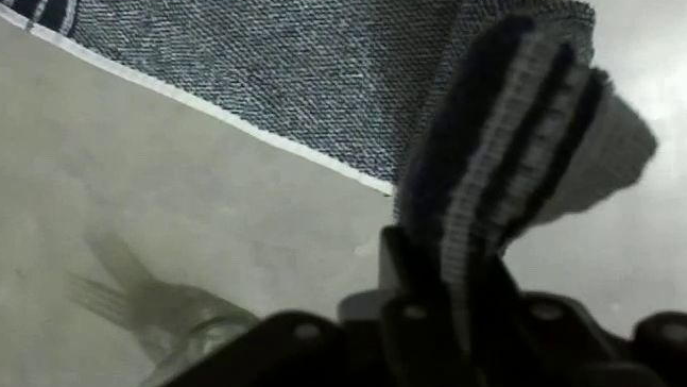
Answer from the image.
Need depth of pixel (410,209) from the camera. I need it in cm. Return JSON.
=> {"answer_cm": 15.9}
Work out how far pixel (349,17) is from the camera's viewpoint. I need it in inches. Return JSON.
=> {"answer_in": 16.9}
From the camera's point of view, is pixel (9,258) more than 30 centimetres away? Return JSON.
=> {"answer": true}
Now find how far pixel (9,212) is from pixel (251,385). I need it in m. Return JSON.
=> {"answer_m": 0.518}
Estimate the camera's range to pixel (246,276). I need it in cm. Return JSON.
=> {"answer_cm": 52.2}
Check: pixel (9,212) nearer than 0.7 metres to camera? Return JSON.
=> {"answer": true}
